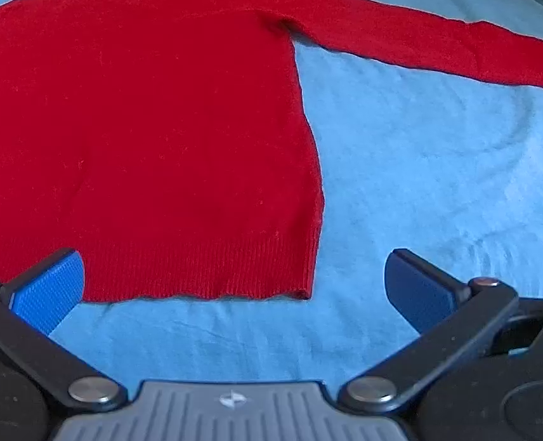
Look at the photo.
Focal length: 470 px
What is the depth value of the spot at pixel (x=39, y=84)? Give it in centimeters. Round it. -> 47
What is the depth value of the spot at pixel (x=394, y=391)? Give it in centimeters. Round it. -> 6
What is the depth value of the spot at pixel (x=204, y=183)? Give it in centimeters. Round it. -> 38
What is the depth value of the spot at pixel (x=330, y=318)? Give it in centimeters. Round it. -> 31
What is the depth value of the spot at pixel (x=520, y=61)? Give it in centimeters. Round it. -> 52
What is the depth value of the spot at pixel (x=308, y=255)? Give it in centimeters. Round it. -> 34
